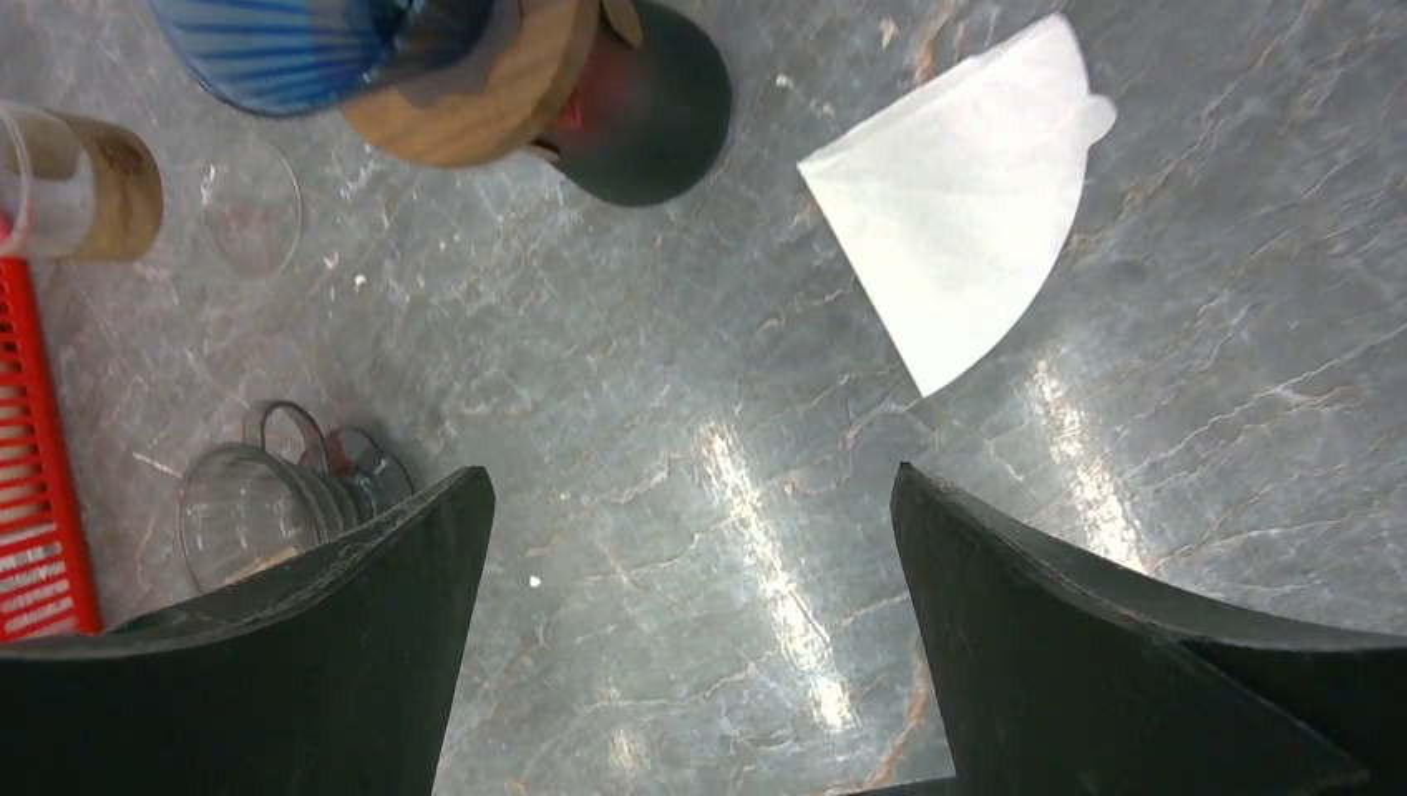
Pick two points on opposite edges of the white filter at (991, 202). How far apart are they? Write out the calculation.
Actual span ≈ 9.6 cm
Edge pixels: (927, 84), (1038, 288)
Apparent span = √((1038 − 927)² + (288 − 84)²) = 232 px
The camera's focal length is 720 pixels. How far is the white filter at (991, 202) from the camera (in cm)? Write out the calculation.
Distance = focal length × actual span ÷ apparent span = 720 × 9.6 ÷ 232 = 29.8 cm
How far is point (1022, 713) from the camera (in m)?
0.091
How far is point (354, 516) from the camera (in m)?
0.388
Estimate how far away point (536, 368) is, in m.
0.382
